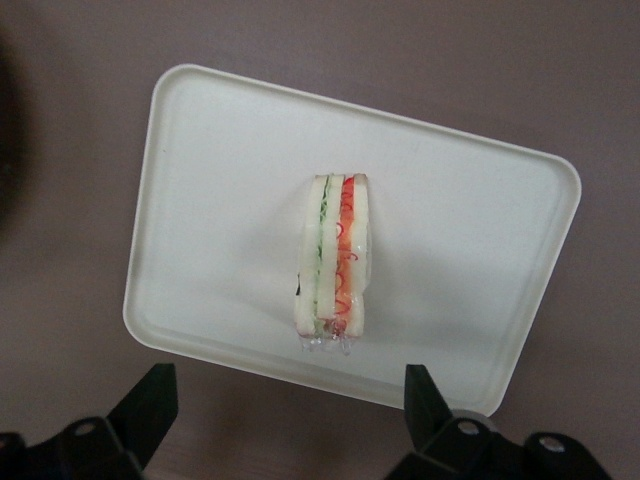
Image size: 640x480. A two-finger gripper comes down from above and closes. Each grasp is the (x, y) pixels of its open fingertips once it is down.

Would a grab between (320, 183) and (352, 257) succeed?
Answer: No

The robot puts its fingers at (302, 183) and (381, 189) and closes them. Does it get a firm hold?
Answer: No

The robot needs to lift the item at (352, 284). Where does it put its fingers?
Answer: [[286, 254], [379, 260]]

